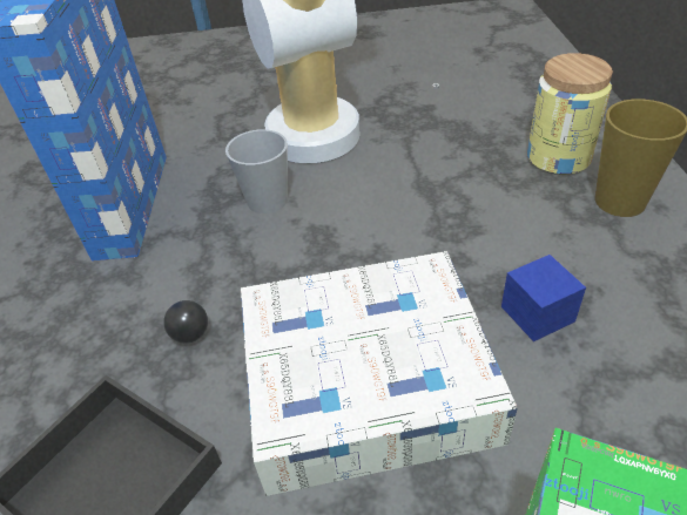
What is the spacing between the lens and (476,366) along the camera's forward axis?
1.602 ft

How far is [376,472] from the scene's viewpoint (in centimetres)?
49.0

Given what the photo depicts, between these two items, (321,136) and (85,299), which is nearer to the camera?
(85,299)

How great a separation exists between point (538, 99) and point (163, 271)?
48.9cm

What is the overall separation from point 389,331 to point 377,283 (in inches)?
2.31

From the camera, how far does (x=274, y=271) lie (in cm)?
66.8

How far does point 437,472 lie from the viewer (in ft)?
1.602

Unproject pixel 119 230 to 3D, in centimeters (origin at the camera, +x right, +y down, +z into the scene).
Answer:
(-25.1, -3.0, 67.0)

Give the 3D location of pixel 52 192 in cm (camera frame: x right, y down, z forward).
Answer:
(-39.1, -8.7, 80.4)

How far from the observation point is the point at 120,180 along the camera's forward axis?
26.16 inches

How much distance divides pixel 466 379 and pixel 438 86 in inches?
22.94

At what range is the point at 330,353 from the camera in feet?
1.667

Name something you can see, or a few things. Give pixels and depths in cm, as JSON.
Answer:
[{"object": "ball", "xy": [186, 322], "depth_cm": 57.5}, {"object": "cup", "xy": [262, 176], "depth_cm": 69.2}, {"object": "jar", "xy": [568, 113], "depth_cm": 69.0}]

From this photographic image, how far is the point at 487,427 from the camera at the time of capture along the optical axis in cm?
47.2

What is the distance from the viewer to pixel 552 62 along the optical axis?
70.2 cm

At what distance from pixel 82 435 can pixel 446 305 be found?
0.345 m
